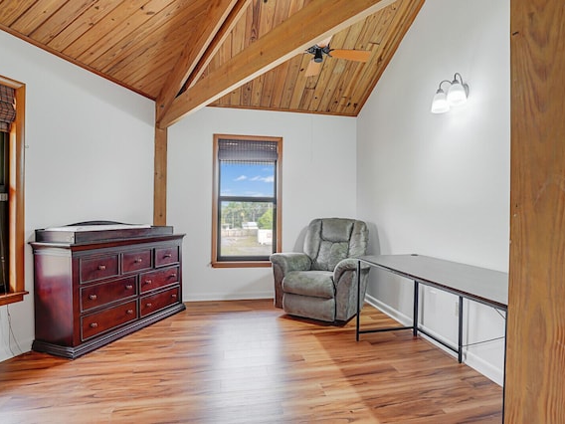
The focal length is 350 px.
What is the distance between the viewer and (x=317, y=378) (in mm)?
2348

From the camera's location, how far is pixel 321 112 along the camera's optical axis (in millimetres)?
4613

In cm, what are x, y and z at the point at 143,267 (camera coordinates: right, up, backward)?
(-134, -53, -338)

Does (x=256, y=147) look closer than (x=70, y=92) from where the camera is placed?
No

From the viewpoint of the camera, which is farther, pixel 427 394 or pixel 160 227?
pixel 160 227

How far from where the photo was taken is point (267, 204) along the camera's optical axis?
4.60 m

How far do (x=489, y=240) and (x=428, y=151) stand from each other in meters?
1.03

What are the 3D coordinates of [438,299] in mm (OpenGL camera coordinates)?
(1345, -752, -2960)

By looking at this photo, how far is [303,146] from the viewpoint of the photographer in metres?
4.59

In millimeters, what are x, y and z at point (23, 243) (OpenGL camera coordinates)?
(-2039, -247, -2785)

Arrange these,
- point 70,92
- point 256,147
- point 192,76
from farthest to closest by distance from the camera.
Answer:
point 256,147 > point 192,76 > point 70,92

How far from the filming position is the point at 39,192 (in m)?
2.89

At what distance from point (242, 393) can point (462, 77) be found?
276cm

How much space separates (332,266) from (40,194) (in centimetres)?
294

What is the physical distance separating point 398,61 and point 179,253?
3.14 m

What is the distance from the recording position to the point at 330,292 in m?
3.41

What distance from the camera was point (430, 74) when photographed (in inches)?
120

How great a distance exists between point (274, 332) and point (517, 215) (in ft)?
8.19

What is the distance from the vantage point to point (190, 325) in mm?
3419

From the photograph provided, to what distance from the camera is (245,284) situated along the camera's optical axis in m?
4.45

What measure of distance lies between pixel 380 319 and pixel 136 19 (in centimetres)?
362

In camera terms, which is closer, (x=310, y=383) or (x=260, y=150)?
(x=310, y=383)

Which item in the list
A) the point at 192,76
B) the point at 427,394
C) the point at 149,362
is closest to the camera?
the point at 427,394
